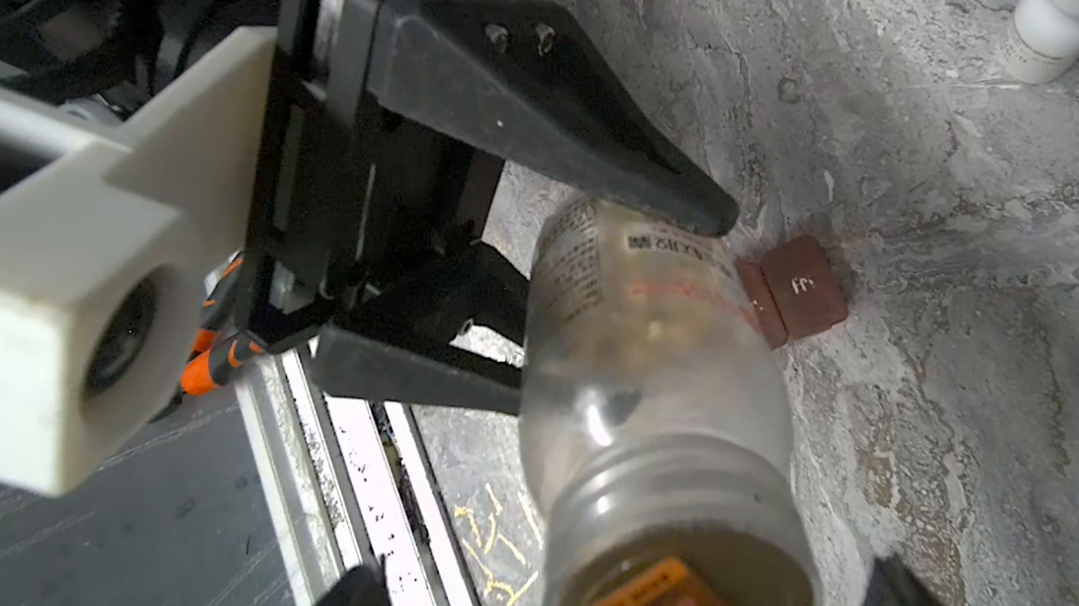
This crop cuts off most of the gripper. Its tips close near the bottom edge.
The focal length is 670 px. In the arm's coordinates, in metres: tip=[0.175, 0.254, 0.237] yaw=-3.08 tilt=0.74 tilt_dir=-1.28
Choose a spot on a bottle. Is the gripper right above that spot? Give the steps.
Bottle: pixel (653, 412)
Going straight down, the gripper lands at: (617, 604)
Error right in the picture ≈ 0.005 m
Error up in the picture ≈ 0.025 m
Picture right, in the arm's axes = (cos(yaw), sin(yaw)) = (cos(-3.08), sin(-3.08)) = (-0.998, -0.062)
Picture up, in the arm's axes = (-sin(yaw), cos(yaw)) = (0.062, -0.998)
Move = error right * picture right + error up * picture up = 0.005 * (-0.998, -0.062) + 0.025 * (0.062, -0.998) = (-0.003, -0.025) m
Target = tip + move = (0.175, 0.254) + (-0.003, -0.025) = (0.172, 0.229) m
Length of the move = sqrt((-0.003)^2 + (-0.025)^2) = 0.025 m
Lined up (within 0.02 m)? 0.025 >= 0.02, so no
